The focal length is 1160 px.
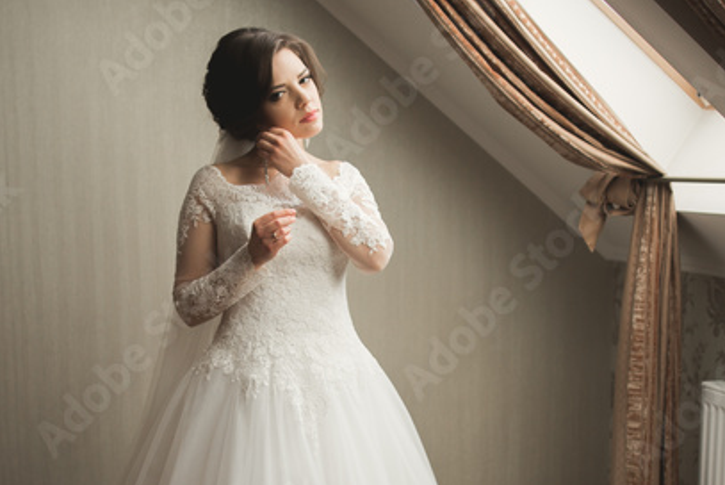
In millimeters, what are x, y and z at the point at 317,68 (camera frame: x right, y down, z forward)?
(-90, -339, 2321)

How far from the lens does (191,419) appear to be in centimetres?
216

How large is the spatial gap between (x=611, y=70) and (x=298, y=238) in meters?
1.01

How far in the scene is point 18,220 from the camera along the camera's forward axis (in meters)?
2.90

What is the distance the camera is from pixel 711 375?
2946mm

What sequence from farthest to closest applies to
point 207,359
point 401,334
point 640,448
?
point 401,334
point 640,448
point 207,359

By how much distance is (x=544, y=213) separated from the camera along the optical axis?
327 cm

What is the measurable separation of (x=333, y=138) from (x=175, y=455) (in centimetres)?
117

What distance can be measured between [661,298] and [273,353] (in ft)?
3.31

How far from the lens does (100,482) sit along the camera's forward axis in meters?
2.99

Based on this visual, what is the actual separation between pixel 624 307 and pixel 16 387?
1.53m

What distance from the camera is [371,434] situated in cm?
220

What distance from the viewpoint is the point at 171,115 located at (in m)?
2.98

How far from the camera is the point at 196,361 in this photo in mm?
2289

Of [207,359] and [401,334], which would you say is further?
[401,334]

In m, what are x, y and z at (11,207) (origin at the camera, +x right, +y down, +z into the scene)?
(-0.88, -0.09, 2.90)

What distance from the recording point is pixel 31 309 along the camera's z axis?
115 inches

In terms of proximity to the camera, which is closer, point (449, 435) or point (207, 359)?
point (207, 359)

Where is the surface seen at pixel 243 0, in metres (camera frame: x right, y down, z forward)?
(-0.31, -0.61, 3.00)

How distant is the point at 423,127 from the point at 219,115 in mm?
964

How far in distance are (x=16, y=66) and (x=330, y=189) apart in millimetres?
1105

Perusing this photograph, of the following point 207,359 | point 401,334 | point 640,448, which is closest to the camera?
point 207,359
